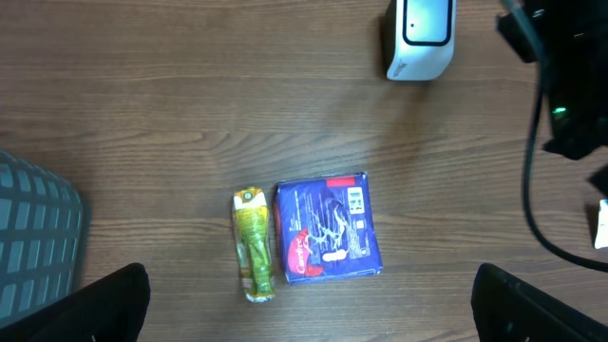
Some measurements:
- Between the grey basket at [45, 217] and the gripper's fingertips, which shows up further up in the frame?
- The grey basket at [45, 217] is further up in the frame.
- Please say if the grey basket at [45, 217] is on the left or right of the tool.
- Pretty sure it's left.
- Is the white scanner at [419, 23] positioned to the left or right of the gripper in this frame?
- Going by the photo, right.
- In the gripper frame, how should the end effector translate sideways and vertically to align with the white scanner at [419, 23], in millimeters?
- Shift 160 mm to the right and 70 mm up.
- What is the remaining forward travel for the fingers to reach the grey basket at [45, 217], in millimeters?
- Still 188 mm.
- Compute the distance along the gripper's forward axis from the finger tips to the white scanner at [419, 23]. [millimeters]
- Close to 412 mm.
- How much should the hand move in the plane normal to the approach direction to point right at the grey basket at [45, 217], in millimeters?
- In the gripper's frame, pointing the fingers straight at the grey basket at [45, 217] calls for a shift of 266 mm to the left and 107 mm down.
